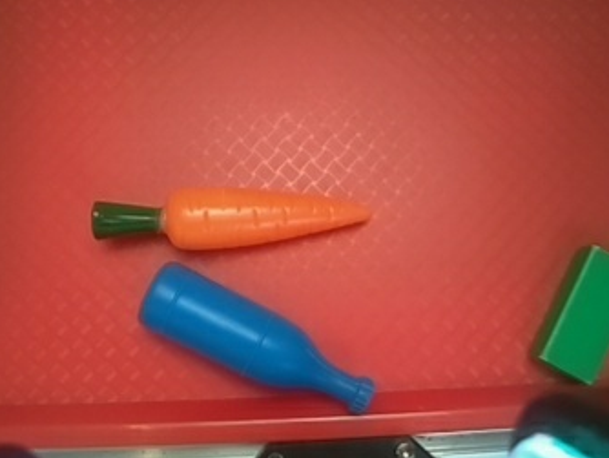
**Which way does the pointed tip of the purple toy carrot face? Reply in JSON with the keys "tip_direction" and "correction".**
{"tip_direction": "right", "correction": "The toy carrot is orange, not purple."}

**Could you estimate how far the point at (219, 283) is from the camera? Answer in a sentence.**
It's about 30 cm away.

**How far off is the green block at pixel (588, 314) from whoever took this picture? Answer in a sentence.**
That's 29 cm.

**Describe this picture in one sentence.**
Three plastic-looking objects, an orange carrot with a green top, a blue item with a narrow capped neck, and a green block at the right edge, lie on a textured red surface.

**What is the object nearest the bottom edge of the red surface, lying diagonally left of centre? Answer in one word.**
Bottle

**Please tell me the depth of the point at (350, 90) as seen from the camera. Answer in a sentence.**
Its depth is about 32 cm.

